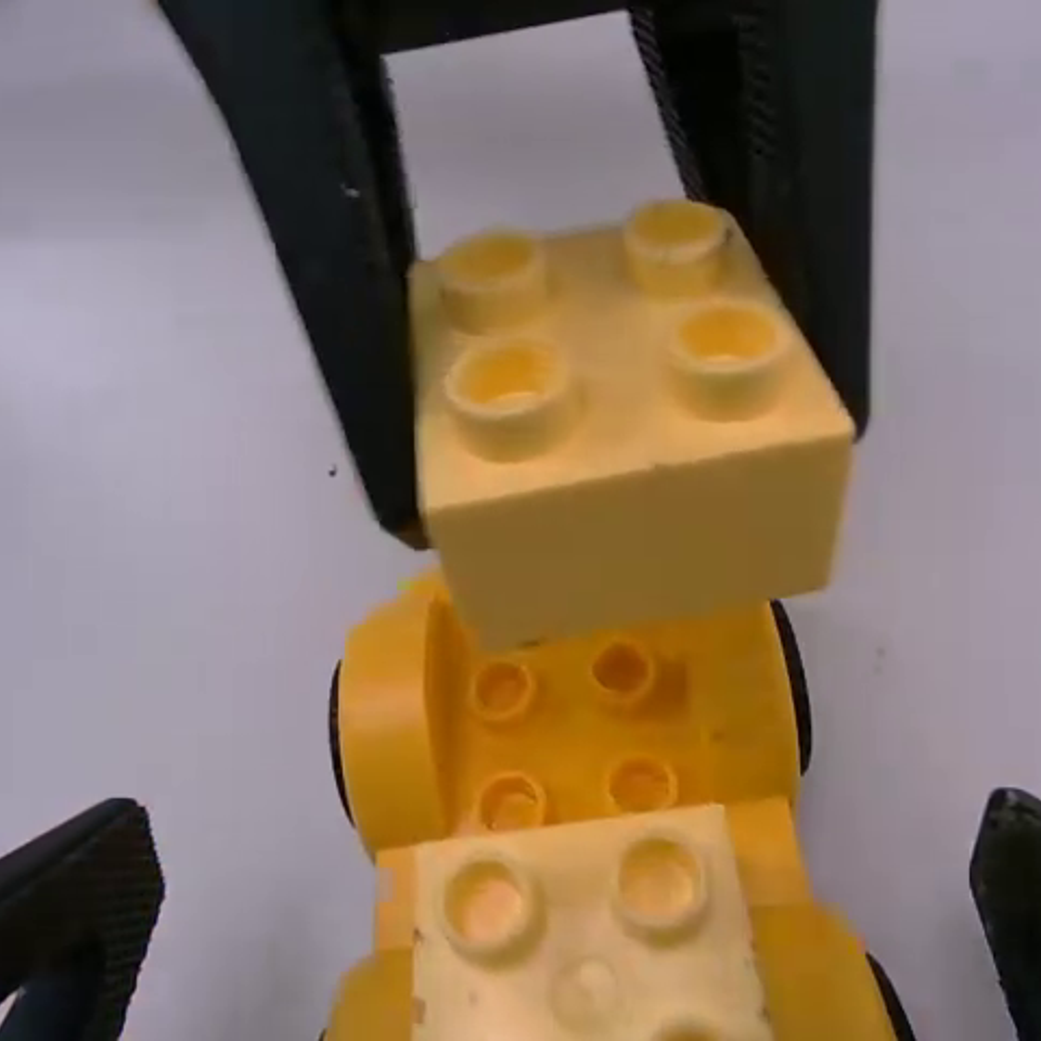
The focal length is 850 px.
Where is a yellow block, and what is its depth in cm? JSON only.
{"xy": [640, 532], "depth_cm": 6.5}
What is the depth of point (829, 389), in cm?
6.5
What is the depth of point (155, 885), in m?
0.096
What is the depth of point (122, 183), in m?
0.265
